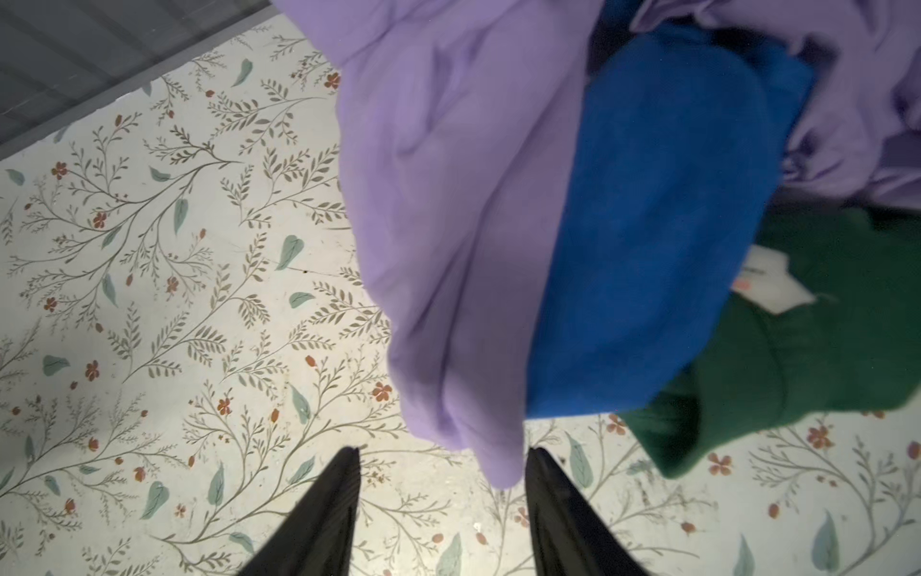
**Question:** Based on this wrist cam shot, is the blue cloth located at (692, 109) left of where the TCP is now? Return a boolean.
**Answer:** false

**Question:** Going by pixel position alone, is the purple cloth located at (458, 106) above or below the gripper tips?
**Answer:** above

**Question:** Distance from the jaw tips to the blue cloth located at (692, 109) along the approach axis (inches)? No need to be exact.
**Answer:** approximately 2 in

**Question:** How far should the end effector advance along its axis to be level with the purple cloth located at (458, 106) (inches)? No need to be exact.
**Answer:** approximately 2 in

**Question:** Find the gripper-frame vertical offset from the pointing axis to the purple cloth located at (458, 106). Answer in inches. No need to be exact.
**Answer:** up 3 in

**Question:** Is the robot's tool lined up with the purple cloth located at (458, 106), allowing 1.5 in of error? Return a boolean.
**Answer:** false

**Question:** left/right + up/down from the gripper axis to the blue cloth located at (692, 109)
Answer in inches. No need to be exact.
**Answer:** right 3 in and up 3 in

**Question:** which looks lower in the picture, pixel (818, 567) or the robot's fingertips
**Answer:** pixel (818, 567)

